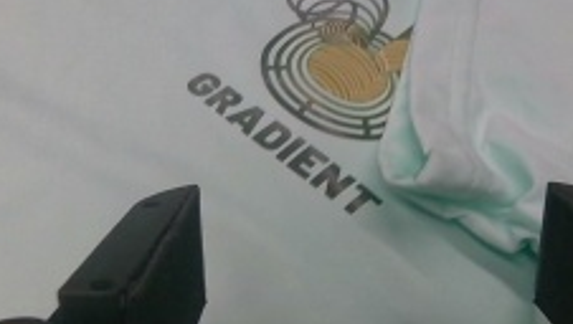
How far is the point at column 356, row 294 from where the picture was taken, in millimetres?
130 mm
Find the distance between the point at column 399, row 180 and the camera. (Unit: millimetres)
137 mm
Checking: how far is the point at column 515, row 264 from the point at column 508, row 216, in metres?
0.013 m
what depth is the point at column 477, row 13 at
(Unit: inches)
7.0 in
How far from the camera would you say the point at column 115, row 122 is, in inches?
6.3 in
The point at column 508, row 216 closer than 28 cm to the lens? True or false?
True
